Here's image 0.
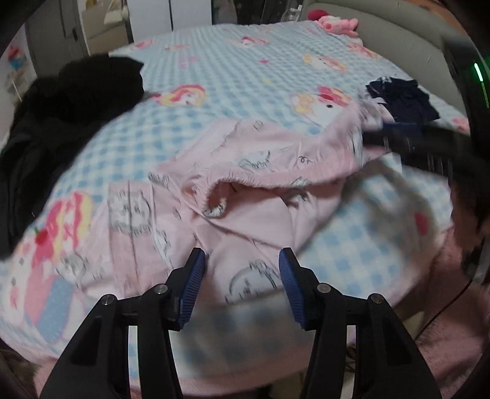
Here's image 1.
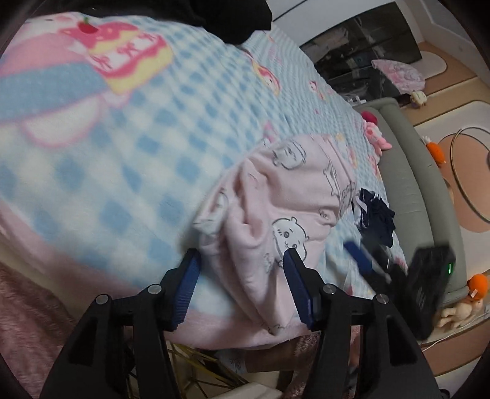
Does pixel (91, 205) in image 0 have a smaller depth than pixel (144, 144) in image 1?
No.
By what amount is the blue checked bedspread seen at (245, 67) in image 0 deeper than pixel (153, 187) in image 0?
22 cm.
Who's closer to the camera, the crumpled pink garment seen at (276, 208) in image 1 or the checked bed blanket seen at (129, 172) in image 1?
The checked bed blanket.
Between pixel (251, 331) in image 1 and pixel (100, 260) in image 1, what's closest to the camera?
Pixel (100, 260) in image 1.
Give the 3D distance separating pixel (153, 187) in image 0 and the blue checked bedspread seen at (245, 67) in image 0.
42 cm.
